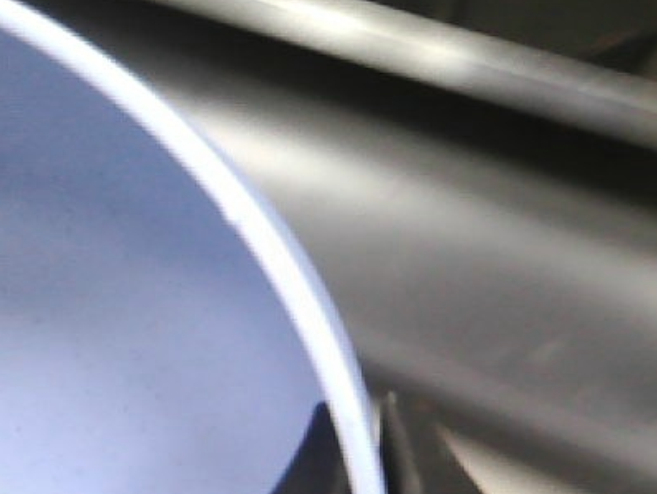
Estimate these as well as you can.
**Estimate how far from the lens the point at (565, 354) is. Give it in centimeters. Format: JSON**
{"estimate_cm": 30.6}

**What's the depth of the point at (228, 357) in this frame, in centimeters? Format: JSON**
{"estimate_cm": 14.1}

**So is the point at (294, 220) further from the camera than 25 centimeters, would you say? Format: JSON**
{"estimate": true}

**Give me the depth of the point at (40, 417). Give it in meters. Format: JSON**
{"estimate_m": 0.152}

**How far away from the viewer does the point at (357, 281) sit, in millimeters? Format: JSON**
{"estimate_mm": 332}

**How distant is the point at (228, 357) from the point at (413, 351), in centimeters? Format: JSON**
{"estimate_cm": 18.1}

